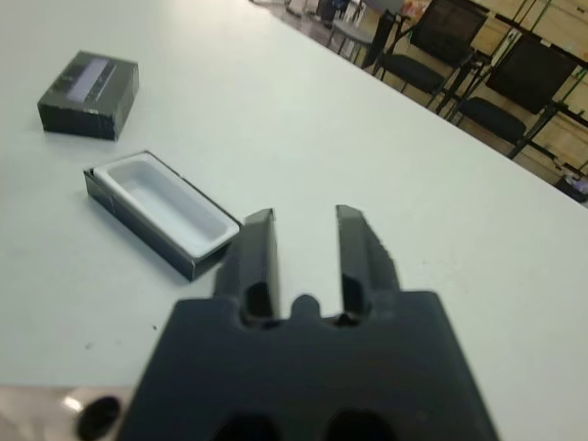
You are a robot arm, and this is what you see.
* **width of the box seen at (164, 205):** 0.050 m
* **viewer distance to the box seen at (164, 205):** 0.227 m
